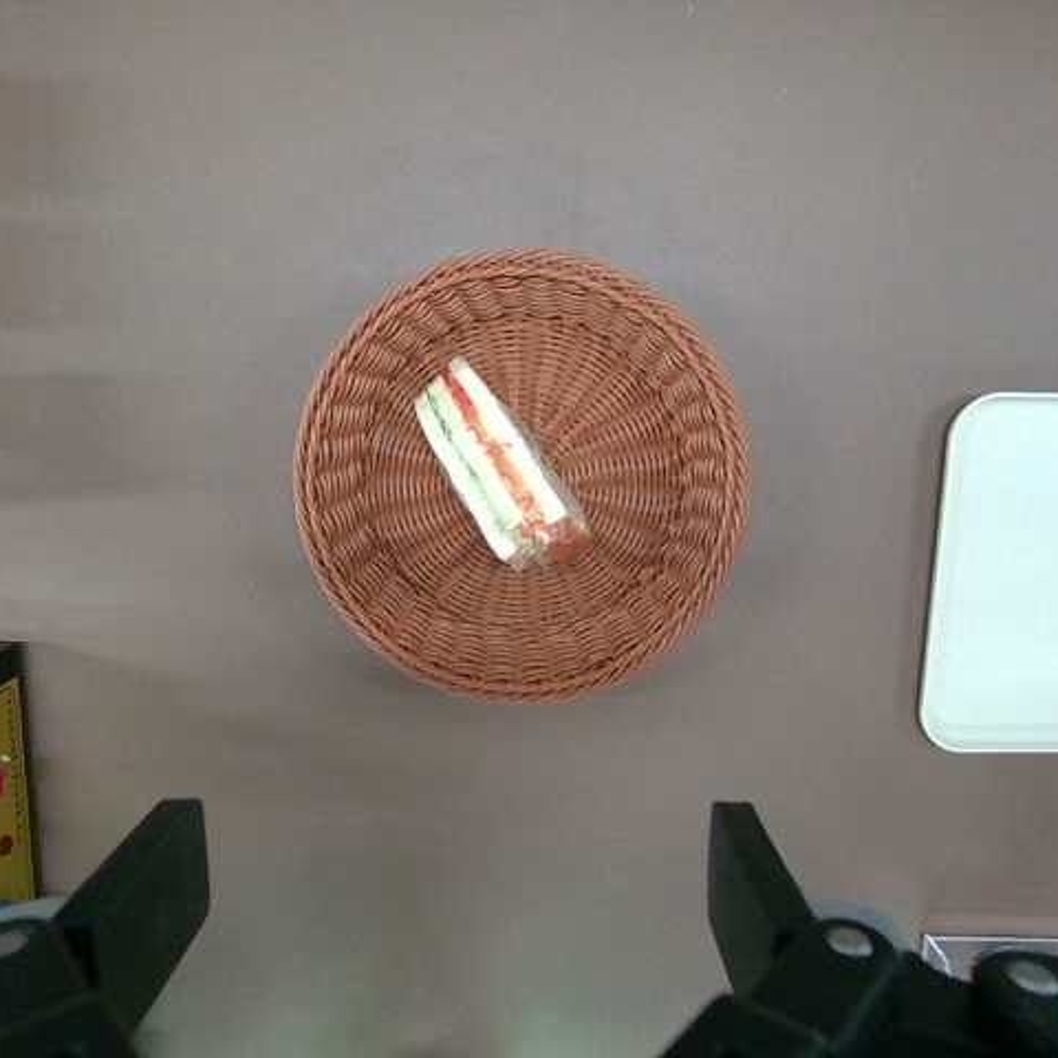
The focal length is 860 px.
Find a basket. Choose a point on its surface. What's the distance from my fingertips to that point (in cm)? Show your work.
Where the fingertips would meet: pixel (464, 814), depth ≈ 16.3 cm
Basket: pixel (371, 574), depth ≈ 58.7 cm
Forward = object depth − fingertip depth = 58.7 − 16.3 = 42.4 cm
Right of the fingertips ≈ -9.6 cm
Down from the fingertips ≈ -2.9 cm
Straight-line distance = √(forward² + right² + down²) = √(42.4² + (-9.6)² + (-2.9)²) = 43.6 cm
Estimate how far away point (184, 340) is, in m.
0.58
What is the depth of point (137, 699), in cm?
63.4
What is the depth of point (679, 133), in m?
0.56
